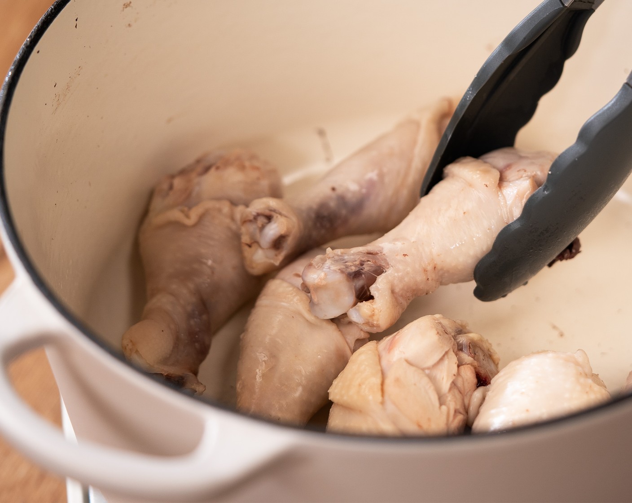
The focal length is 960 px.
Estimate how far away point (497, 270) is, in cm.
36.9
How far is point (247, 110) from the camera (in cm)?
46.7
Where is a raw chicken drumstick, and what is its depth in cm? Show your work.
Location: (427, 240)
Endpoints: (320, 316), (553, 155)
Apparent size = √((553 - 320)² + (316 - 155)²) = 283 px
Physical size ≈ 11.0 cm
Depth = focal length × physical size / apparent size = 960 × 11.0 / 283 = 37.3 cm
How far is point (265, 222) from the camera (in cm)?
39.0
